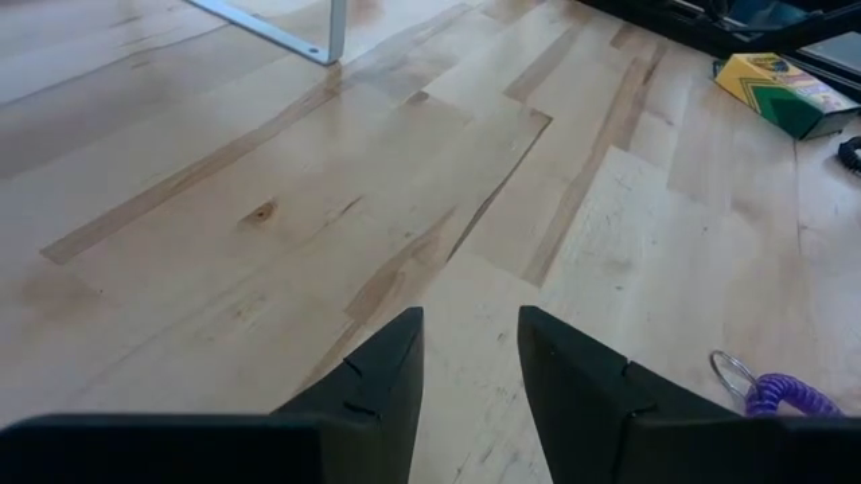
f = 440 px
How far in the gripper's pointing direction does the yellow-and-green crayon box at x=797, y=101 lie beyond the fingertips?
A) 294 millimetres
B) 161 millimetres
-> A) 294 millimetres
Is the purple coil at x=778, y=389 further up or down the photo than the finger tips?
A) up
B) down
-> B) down
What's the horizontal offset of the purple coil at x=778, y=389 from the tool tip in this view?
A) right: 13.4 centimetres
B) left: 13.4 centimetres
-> A) right: 13.4 centimetres
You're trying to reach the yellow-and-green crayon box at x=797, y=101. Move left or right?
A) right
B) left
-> A) right
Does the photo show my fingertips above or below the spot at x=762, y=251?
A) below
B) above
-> A) below
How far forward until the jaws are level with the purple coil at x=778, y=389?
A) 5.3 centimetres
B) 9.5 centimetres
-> A) 5.3 centimetres
